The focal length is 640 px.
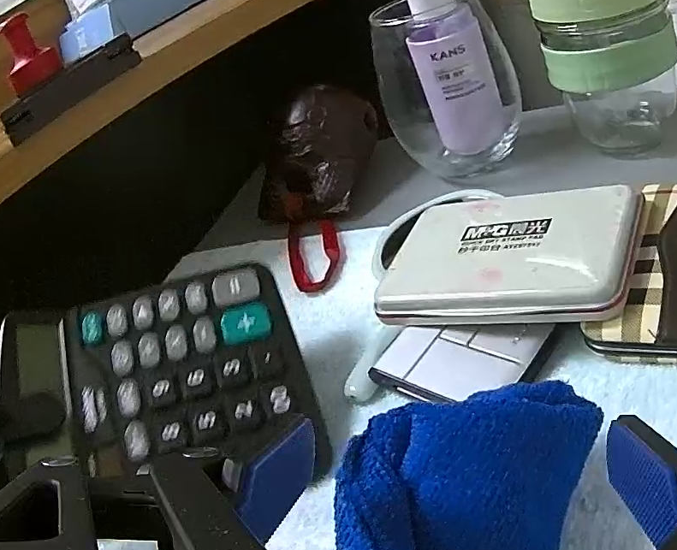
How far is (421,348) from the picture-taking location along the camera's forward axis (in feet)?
0.911

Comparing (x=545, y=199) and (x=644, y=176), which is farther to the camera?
(x=644, y=176)

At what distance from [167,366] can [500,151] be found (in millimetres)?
254

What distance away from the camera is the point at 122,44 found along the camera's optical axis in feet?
1.300

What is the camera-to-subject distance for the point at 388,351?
0.942 feet

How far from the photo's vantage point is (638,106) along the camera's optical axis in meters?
0.330

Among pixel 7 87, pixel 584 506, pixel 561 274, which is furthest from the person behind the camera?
pixel 7 87

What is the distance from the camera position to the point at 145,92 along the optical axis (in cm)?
42.2

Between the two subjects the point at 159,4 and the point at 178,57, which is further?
the point at 159,4

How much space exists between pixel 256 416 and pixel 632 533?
0.516ft

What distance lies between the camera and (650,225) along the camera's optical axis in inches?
10.19

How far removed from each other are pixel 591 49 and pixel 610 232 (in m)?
0.131

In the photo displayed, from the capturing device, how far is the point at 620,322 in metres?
0.229

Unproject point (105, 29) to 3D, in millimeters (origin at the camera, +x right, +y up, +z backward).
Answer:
(-276, 273, -660)

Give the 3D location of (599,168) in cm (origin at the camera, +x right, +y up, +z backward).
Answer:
(15.8, 6.6, -36.4)

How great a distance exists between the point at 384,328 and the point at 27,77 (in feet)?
0.952

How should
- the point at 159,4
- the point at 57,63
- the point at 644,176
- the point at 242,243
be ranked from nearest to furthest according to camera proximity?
the point at 644,176
the point at 57,63
the point at 242,243
the point at 159,4

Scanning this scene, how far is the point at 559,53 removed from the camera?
1.093 ft

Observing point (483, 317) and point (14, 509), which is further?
point (483, 317)

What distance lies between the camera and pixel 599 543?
184mm

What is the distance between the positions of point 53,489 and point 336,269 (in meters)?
0.314

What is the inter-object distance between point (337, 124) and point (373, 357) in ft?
0.668

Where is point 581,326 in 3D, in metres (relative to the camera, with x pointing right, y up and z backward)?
(0.097, -0.021, -0.243)
